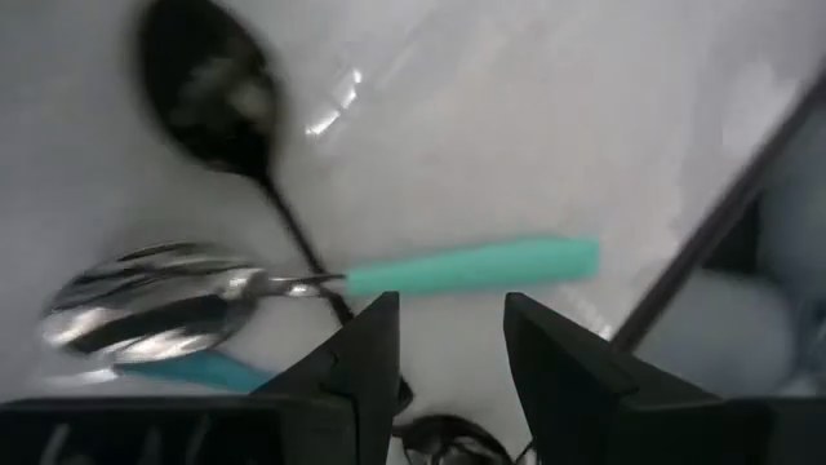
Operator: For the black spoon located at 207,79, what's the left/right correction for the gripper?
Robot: 72 mm to the left.
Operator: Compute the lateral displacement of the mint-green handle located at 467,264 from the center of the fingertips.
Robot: 11 mm to the right.
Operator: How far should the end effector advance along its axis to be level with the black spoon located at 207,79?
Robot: About 35 mm.
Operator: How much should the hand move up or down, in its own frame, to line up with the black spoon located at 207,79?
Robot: 57 mm up.
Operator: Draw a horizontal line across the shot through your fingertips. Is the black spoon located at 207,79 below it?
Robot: No.
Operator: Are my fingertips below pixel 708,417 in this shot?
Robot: No.
